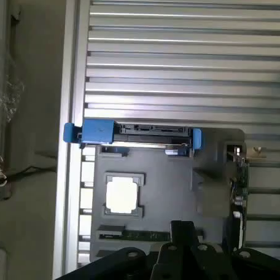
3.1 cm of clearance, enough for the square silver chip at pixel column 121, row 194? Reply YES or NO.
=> NO
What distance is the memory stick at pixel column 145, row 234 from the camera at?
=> 33.8 cm
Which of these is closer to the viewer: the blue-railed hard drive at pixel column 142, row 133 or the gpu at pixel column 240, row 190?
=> the blue-railed hard drive
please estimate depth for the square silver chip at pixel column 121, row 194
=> 33.9 cm
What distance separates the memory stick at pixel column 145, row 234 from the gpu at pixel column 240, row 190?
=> 14.8 cm
